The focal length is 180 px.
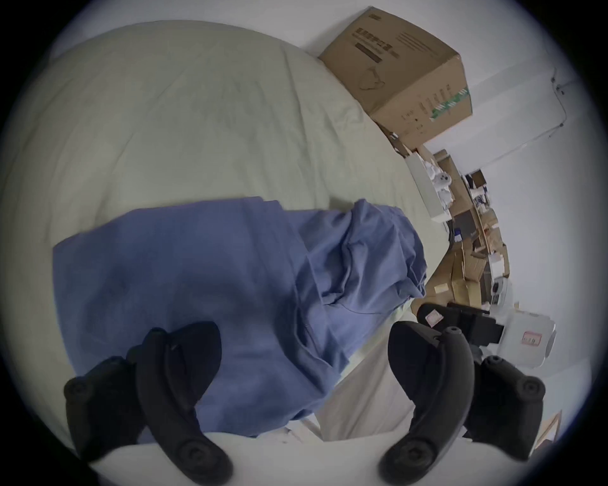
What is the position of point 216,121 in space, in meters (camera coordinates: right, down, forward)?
(-0.102, -0.144, 0.163)

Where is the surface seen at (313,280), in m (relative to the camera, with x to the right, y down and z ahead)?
(0.008, 0.032, 0.156)

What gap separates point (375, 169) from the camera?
0.37 m

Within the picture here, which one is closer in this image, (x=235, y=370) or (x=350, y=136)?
(x=235, y=370)

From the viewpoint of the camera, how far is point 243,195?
0.16 metres

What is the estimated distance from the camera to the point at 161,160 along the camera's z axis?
118mm

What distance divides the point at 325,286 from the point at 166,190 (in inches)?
6.76

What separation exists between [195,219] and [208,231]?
15 mm

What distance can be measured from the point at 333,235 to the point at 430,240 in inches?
18.65

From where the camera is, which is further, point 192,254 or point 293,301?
point 293,301

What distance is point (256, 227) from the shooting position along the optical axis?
0.15m

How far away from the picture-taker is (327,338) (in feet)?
0.50

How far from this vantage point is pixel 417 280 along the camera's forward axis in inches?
9.43

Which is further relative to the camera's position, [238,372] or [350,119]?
[350,119]

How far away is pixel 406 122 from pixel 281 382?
0.97 m

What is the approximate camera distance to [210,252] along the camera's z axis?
12.4 centimetres

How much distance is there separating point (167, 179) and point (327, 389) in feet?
0.78

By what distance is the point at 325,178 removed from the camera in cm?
23.9

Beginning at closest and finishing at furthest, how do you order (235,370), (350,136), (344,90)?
(235,370) < (350,136) < (344,90)

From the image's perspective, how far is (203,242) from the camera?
0.12 metres

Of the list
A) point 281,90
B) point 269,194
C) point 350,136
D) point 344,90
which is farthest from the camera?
point 344,90

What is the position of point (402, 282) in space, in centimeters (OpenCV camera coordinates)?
(14.2, 5.6, 23.0)

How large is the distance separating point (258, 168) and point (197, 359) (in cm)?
17.8
